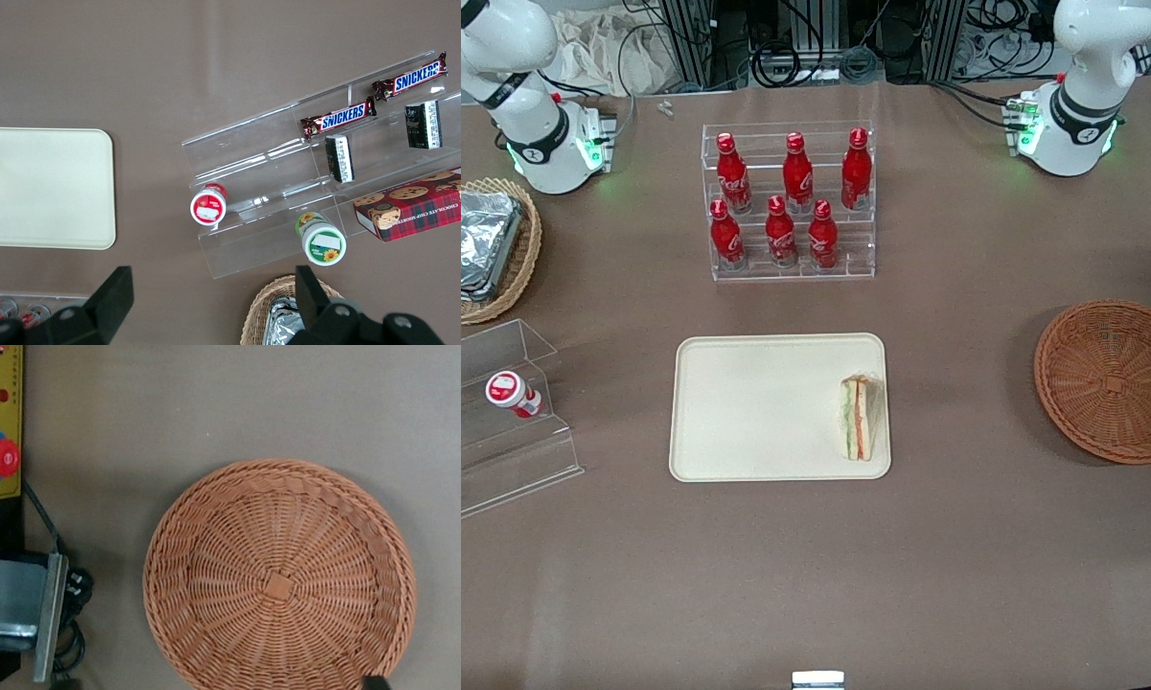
How much more must the gripper move forward for its fingers to be level with the basket @ [277, 587]? Answer: Approx. 0.373 metres
Left/right offset of the basket @ [277, 587] with respect to the end effector? Answer: 0.007 metres right
